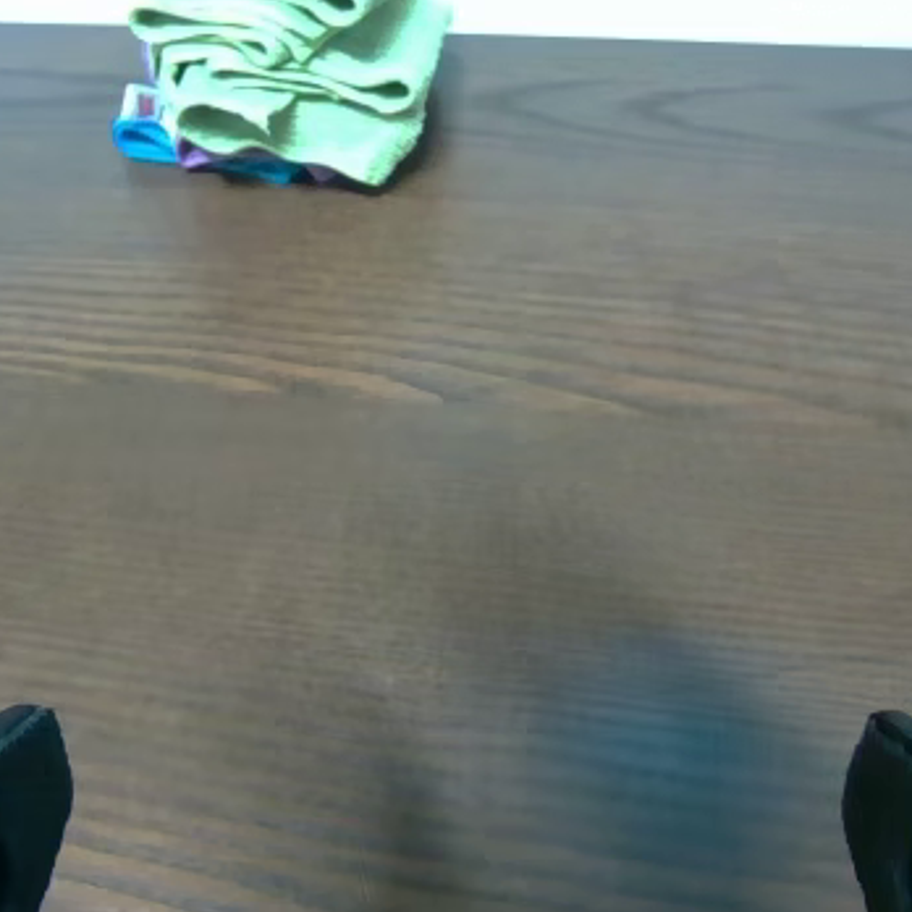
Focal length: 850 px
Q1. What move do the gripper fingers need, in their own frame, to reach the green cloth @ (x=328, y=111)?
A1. 56 mm to the left, 41 mm up, 354 mm forward

